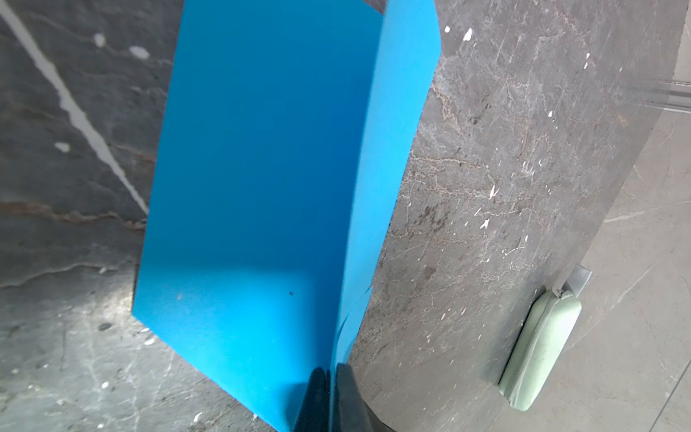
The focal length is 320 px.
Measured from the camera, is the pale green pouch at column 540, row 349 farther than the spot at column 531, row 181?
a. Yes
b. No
a. Yes
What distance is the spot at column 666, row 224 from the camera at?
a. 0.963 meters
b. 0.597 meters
b. 0.597 meters
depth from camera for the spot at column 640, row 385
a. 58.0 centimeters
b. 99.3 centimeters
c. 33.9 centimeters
a. 58.0 centimeters
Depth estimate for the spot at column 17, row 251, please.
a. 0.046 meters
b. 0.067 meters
b. 0.067 meters
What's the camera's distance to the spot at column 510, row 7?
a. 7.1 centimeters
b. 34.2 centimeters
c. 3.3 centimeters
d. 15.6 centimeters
d. 15.6 centimeters
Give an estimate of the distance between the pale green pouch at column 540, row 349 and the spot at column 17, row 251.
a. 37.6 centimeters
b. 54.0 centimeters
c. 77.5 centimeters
b. 54.0 centimeters
